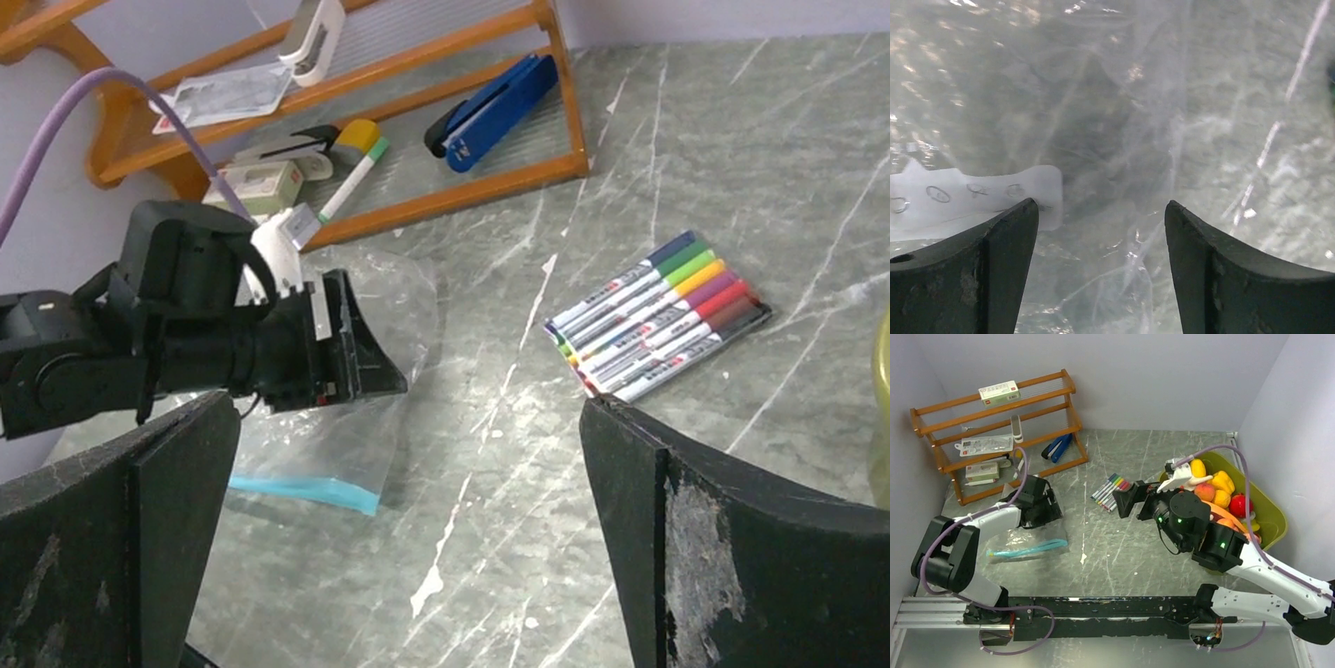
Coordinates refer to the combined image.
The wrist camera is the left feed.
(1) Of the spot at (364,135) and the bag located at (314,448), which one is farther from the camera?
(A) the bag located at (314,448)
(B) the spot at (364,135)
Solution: (B) the spot at (364,135)
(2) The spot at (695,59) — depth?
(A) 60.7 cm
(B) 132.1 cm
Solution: (A) 60.7 cm
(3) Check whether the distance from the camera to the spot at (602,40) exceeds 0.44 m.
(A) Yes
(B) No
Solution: (A) Yes
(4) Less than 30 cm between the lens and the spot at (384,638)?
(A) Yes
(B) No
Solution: (B) No
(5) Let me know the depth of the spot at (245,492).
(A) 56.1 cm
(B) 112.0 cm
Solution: (A) 56.1 cm
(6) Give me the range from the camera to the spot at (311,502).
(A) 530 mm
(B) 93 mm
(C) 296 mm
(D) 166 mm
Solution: (A) 530 mm
